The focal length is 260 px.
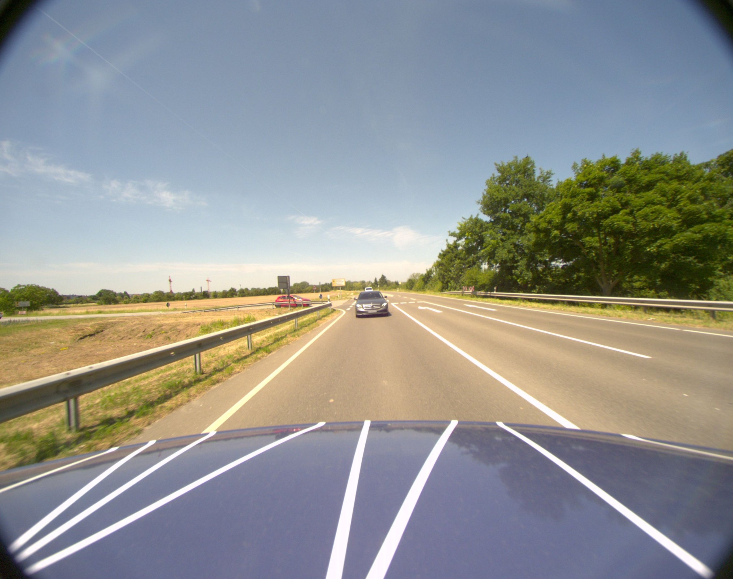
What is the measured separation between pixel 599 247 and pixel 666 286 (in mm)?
3262

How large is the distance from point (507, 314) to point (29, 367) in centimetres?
2892

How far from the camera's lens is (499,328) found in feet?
31.1

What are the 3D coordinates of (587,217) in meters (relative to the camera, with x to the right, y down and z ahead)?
(10.86, -3.70, 12.72)

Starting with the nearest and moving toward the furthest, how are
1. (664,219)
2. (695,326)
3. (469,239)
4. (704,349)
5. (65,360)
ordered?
1. (704,349)
2. (695,326)
3. (664,219)
4. (65,360)
5. (469,239)

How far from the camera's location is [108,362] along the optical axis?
53.7 feet

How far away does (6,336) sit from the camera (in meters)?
20.4

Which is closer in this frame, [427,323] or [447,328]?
[447,328]

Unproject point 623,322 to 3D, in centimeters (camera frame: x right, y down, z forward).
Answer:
(997, 117, 1003)

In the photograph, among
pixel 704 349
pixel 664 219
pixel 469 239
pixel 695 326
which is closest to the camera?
pixel 704 349

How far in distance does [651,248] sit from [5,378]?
1307 inches

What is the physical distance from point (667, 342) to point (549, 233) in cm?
1044

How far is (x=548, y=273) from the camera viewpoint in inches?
772

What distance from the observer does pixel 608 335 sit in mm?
7792

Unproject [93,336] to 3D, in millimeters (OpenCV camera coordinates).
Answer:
(-25675, 4064, 24084)

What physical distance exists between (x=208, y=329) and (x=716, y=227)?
96.1 ft

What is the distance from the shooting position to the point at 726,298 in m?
10.5

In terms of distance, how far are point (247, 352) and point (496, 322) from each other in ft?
31.4

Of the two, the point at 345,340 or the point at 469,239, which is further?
the point at 469,239

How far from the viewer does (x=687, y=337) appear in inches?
283

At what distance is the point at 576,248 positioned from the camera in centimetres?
1672

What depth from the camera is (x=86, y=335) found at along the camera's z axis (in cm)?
2362
